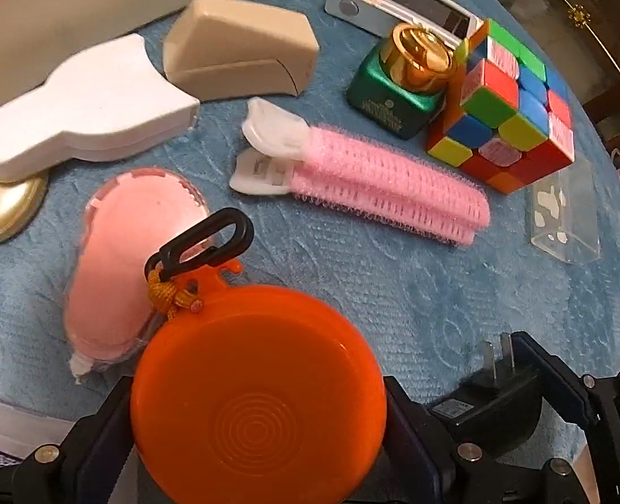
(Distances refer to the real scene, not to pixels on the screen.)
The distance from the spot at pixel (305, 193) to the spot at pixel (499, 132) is 9 cm.
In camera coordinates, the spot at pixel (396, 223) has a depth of 14 cm.
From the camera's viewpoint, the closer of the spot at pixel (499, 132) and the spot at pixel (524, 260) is the spot at pixel (499, 132).
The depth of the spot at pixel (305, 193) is 13 cm.
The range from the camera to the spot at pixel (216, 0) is 10 cm.
